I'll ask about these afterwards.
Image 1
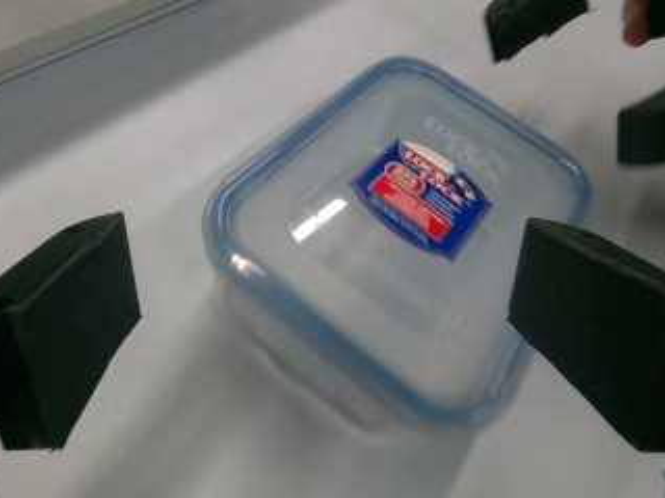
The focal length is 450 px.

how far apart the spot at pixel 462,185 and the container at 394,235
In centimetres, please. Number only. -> 3
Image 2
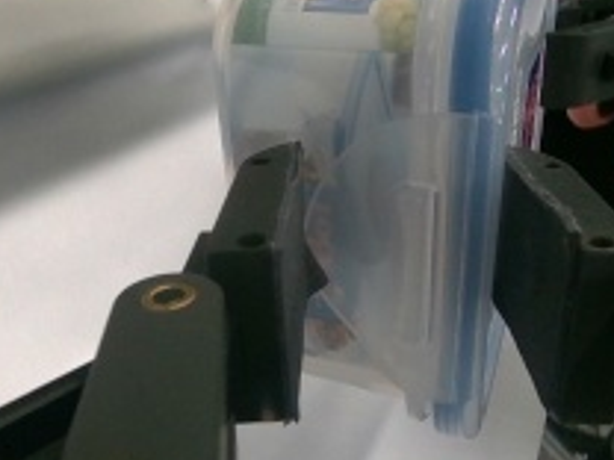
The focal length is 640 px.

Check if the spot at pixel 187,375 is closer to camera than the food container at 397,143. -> yes
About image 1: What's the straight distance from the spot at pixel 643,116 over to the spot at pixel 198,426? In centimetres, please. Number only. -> 20
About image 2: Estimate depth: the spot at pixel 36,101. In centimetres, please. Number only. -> 28
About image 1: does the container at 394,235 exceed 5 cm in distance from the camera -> yes
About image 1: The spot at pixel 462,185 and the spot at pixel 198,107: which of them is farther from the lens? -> spot at pixel 198,107
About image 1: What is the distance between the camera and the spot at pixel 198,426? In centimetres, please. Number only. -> 14
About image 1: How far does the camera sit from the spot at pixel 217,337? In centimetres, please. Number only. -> 15
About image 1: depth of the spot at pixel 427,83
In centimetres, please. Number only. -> 17
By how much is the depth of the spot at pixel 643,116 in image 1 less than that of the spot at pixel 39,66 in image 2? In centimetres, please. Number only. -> 9
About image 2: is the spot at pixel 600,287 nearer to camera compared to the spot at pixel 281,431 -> yes
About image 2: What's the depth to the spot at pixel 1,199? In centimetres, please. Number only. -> 24
